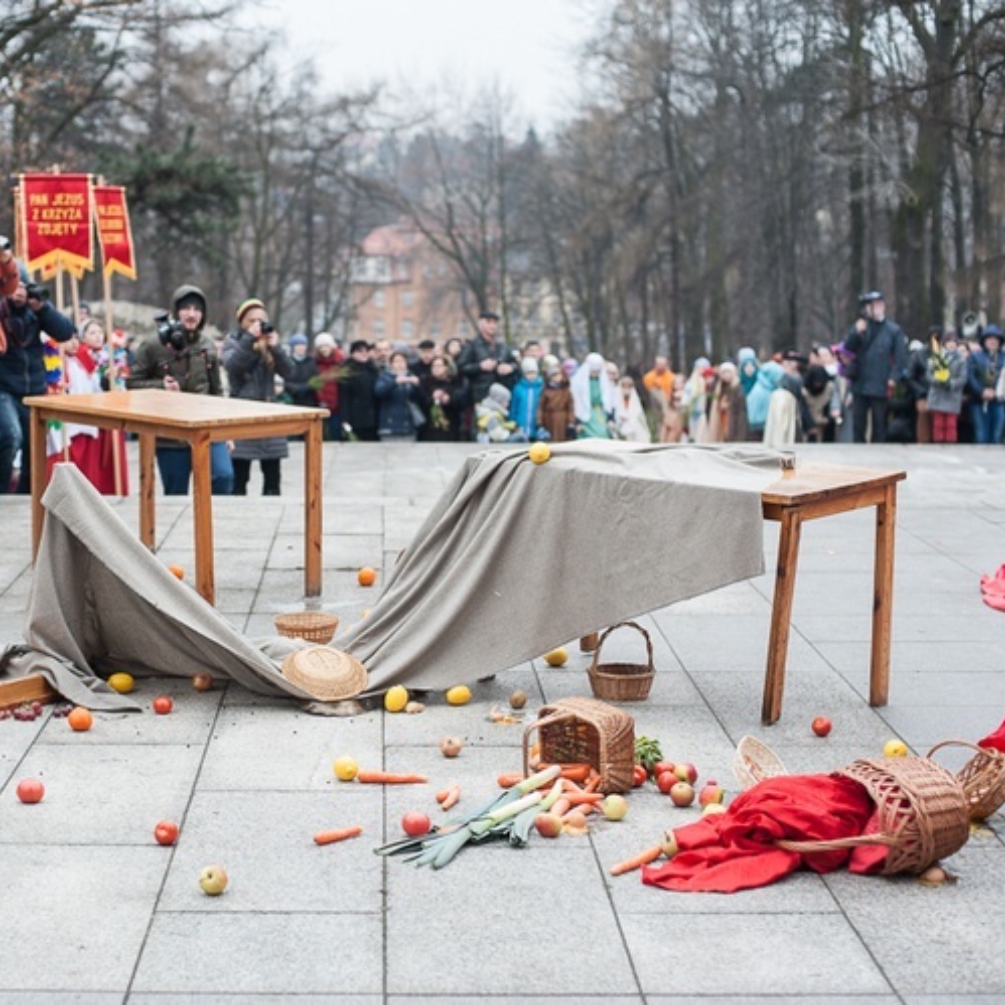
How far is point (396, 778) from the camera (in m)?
5.656
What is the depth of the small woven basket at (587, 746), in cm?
554.3
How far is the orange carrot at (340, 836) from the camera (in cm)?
510.4
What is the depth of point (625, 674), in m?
6.680
